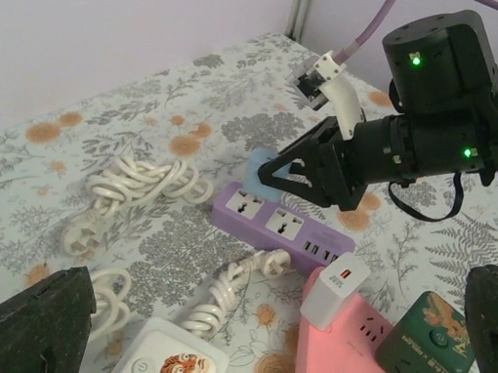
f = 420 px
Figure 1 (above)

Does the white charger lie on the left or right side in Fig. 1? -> right
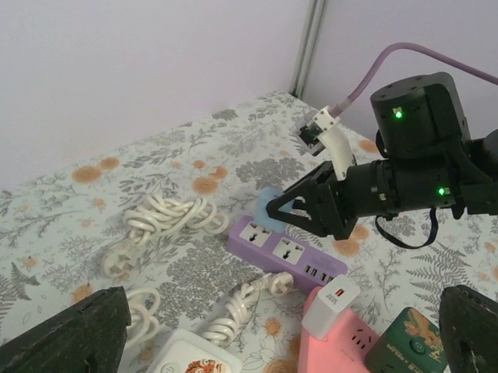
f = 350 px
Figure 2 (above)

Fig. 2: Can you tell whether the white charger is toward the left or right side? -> right
